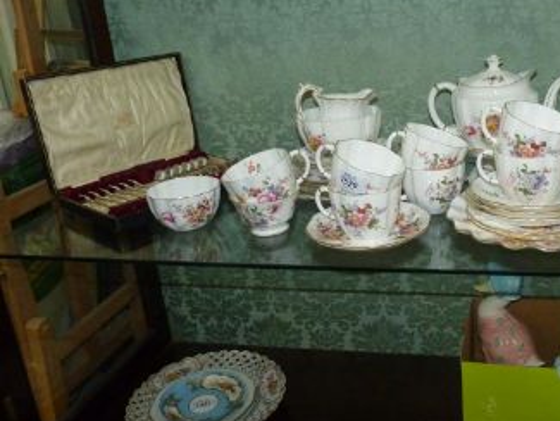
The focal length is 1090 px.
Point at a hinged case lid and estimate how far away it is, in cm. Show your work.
Position in the image: (111, 118)
Endpoints: (38, 131), (188, 102)
Size in pixels = √((188 − 38)² + (131 − 102)²) = 153 px
Real size ≈ 20.8 cm
Depth = focal length × real size / size in pixels = 1090 × 20.8 / 153 = 148.2 cm
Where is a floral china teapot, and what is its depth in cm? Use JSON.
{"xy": [488, 97], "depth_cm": 135.0}
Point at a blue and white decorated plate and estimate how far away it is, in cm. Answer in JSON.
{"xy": [205, 399], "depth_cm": 162.0}
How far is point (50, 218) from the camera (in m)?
1.439
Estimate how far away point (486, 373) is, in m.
1.462
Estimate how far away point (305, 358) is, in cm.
174.1
